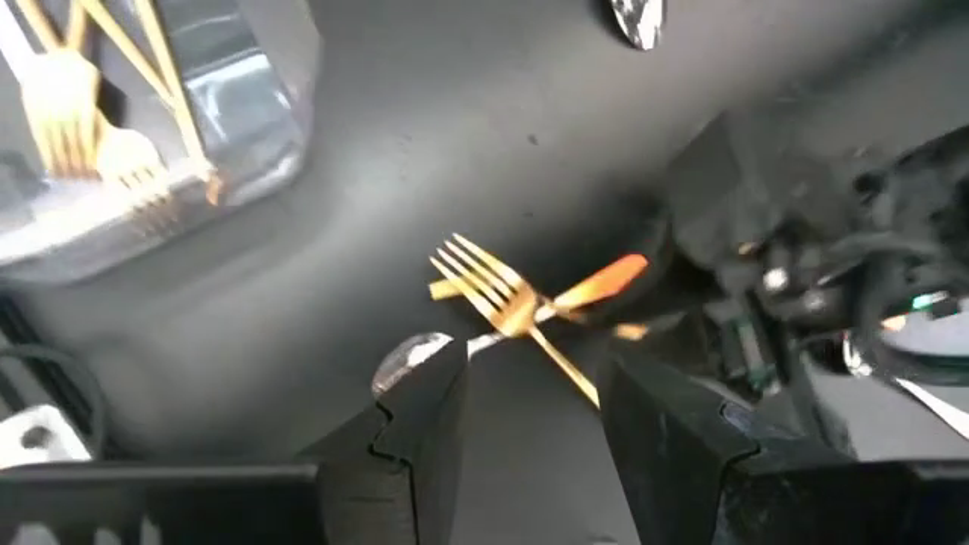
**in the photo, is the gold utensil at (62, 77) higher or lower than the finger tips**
Higher.

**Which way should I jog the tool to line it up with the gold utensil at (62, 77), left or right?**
Left.

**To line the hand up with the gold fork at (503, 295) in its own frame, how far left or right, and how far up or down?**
Left: 0.003 metres / down: 0.046 metres.

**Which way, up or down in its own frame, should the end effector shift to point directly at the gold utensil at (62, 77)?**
Up.

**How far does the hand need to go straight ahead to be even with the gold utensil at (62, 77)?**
0.135 metres.

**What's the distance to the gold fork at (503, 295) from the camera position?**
0.269 metres.

